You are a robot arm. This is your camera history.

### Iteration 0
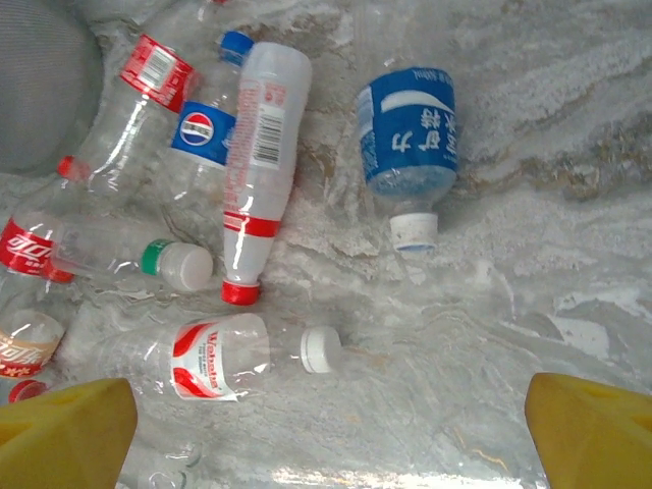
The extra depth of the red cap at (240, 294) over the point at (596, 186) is 0.071 m.
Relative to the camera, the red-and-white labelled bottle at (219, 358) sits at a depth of 0.278 m.
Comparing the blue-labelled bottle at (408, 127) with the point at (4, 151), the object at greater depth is the point at (4, 151).

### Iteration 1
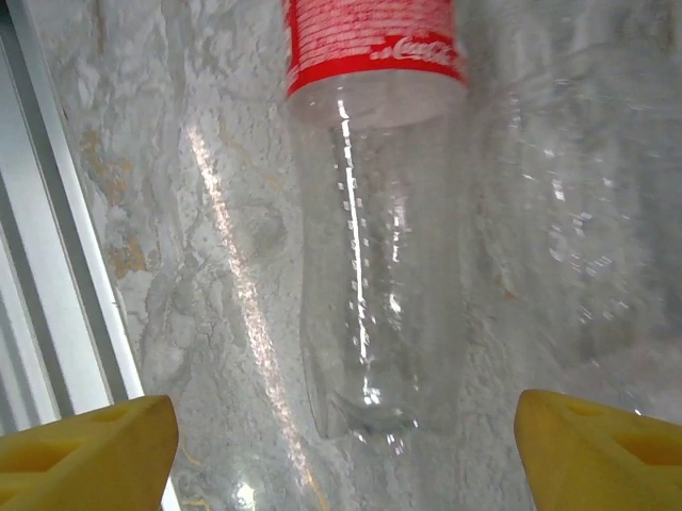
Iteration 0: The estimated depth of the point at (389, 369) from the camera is 0.292 m.

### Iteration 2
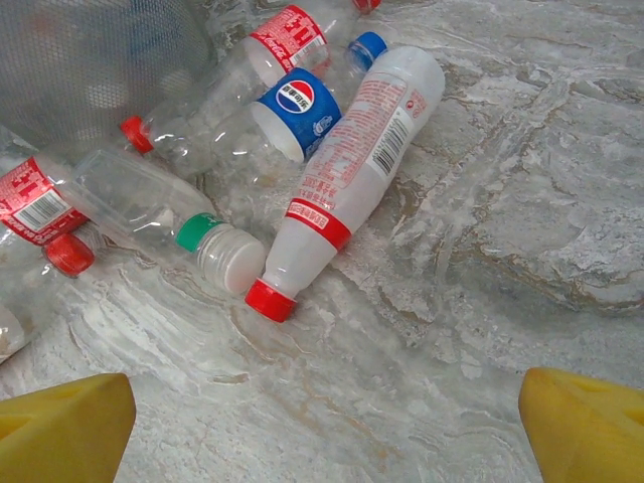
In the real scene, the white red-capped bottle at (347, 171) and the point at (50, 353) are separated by 0.259 m, point to point.
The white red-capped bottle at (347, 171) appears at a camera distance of 0.248 m.
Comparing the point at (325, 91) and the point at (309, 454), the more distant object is the point at (325, 91).
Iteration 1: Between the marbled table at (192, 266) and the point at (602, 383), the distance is 0.183 m.
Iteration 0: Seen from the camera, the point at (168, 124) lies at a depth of 0.394 m.

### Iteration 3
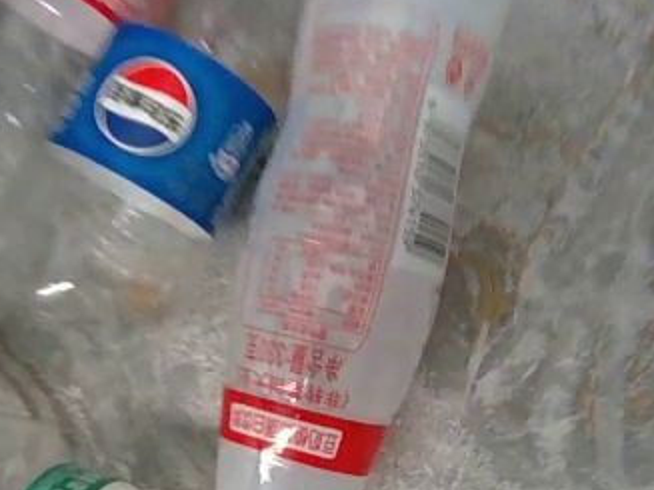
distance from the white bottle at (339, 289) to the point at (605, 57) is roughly 0.117 m

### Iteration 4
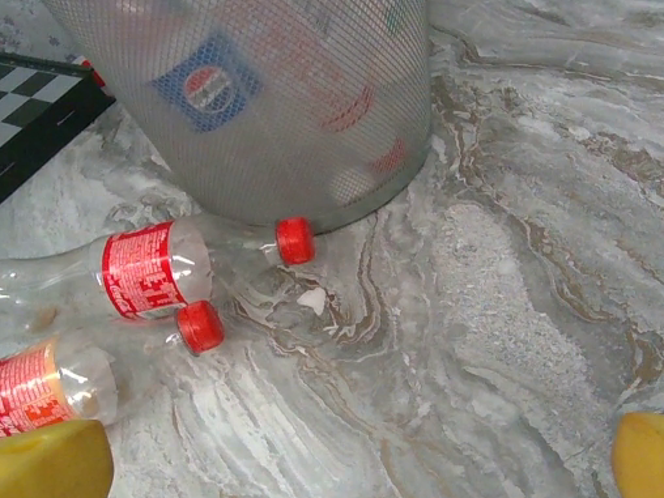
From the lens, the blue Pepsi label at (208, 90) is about 0.275 m away.
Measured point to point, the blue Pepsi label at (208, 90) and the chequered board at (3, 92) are 0.416 m apart.
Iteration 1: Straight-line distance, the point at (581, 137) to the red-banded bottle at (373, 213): 0.090 m.
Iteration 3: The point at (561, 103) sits 0.243 m from the camera.
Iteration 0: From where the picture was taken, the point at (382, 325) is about 0.298 m away.
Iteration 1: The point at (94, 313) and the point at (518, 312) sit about 0.193 m from each other.
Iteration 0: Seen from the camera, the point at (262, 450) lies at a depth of 0.327 m.
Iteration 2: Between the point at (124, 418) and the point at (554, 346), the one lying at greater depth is the point at (554, 346).
